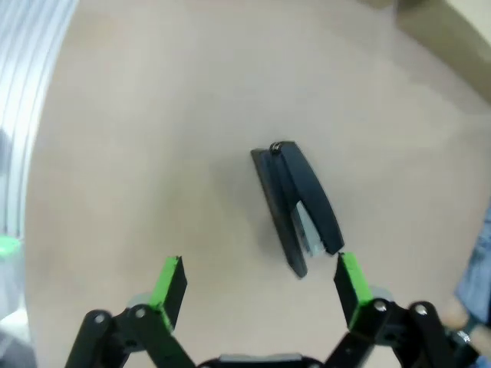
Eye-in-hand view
Looking at this photo, what's the depth of the black stapler? In centimeters, please. Tell me briefly. 23.7cm from the camera.
Teleop here, how wide is the black stapler so I can set the jaws? In centimeters, please. Answer in a sentence. It measures about 5.0cm.
